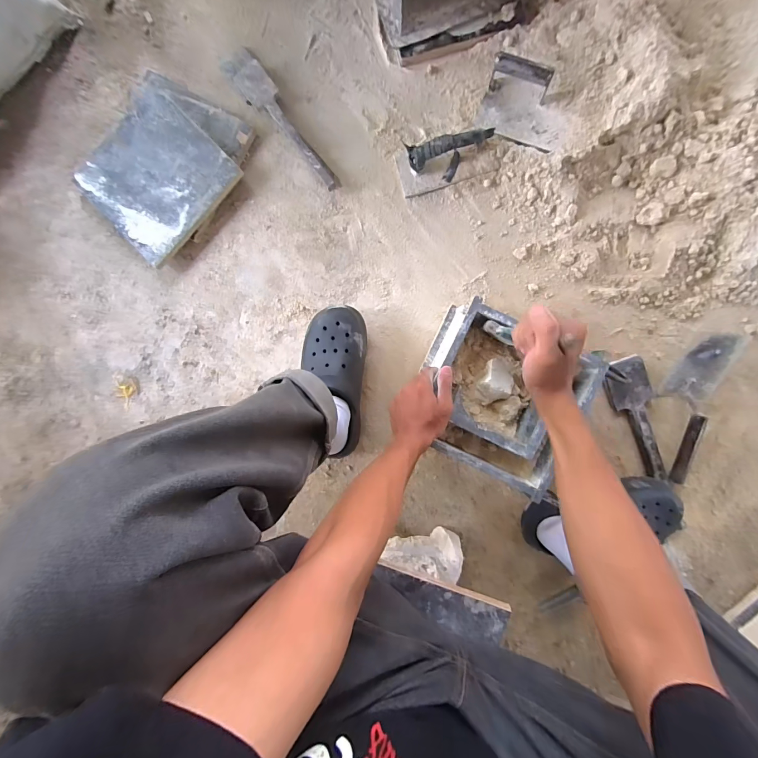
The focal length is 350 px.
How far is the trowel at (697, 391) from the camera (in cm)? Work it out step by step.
Edges: (733, 334), (669, 481)
Actual size across the view ≈ 29.5 cm
Size in the image = √((733 − 669)² + (481 − 334)²) = 160 px
Depth = focal length × actual size / size in the image = 350 × 29.5 / 160 = 64.5 cm
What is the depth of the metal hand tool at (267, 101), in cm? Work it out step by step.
Edges: (232, 54), (331, 190)
Actual size across the view ≈ 31.8 cm
Size in the image = √((331 − 232)² + (190 − 54)²) = 168 px
Depth = focal length × actual size / size in the image = 350 × 31.8 / 168 = 66.2 cm
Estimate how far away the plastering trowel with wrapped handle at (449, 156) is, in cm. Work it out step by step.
Edges: (395, 160), (494, 134)
Actual size across the view ≈ 18.6 cm
Size in the image = √((494 − 395)² + (160 − 134)²) = 102 px
Depth = focal length × actual size / size in the image = 350 × 18.6 / 102 = 63.8 cm
